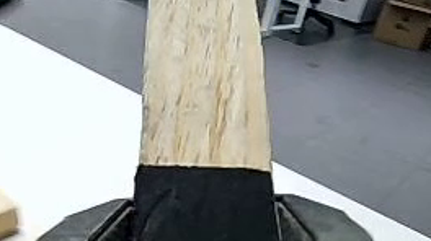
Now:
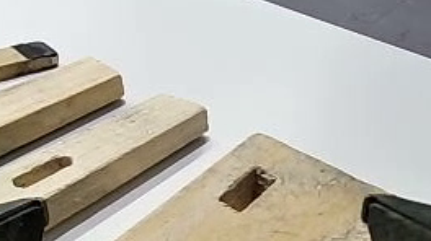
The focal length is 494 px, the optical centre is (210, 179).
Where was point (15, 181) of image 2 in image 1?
out of view
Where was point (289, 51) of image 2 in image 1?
hidden
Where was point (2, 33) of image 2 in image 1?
out of view
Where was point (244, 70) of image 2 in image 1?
hidden
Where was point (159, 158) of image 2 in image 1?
out of view
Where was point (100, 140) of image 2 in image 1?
out of view
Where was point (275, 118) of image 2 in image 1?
out of view
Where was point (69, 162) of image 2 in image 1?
out of view
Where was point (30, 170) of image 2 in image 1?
out of view
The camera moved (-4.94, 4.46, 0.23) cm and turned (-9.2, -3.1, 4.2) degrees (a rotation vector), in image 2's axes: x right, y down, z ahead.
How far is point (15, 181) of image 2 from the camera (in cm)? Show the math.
Match in image 1: out of view, so can't triangulate
Estimated depth ≈ 24.1 cm
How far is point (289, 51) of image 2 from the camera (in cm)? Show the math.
Match in image 1: hidden, so can't triangulate
Estimated depth ≈ 43.9 cm
